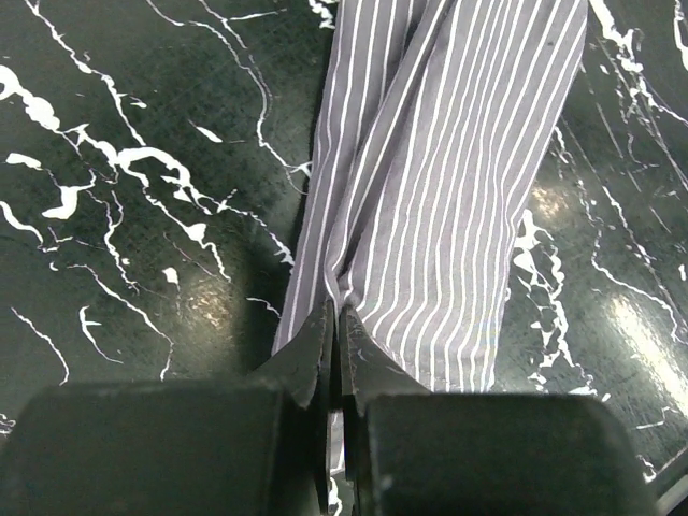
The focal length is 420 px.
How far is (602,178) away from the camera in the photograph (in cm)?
20.2

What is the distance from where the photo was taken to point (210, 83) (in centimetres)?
16.4

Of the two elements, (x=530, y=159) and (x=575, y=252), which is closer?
(x=530, y=159)

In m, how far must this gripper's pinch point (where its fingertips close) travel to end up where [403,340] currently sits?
0.04

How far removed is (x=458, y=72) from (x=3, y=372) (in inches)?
8.38

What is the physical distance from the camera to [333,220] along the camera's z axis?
0.513ft

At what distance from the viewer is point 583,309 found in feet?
0.69

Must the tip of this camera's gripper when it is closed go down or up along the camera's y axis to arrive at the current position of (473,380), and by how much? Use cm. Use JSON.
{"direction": "down", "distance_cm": 3.4}

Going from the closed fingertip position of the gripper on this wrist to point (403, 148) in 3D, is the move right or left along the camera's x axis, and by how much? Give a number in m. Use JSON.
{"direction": "right", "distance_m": 0.023}

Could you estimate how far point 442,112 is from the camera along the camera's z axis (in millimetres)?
156

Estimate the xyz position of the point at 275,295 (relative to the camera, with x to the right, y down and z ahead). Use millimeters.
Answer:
(-30, 14, 182)

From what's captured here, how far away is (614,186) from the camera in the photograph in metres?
0.20

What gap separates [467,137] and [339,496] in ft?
0.57

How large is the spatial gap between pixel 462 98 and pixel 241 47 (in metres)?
0.09

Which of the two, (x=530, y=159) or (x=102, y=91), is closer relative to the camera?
(x=102, y=91)

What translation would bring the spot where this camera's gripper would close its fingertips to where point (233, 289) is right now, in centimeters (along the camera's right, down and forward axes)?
(-4.5, -0.8, 2.9)

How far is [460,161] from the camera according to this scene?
0.17 m

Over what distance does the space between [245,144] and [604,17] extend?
0.567ft

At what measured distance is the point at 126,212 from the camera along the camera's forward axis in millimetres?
166

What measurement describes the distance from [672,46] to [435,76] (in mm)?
136

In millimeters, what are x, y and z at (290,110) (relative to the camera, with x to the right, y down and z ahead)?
(-22, -62, 171)

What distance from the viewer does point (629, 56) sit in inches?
7.68

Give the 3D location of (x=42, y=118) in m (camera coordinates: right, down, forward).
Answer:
(-0.114, -0.054, 0.156)

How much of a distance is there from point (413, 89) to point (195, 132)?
8.7cm

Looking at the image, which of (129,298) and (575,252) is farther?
(575,252)
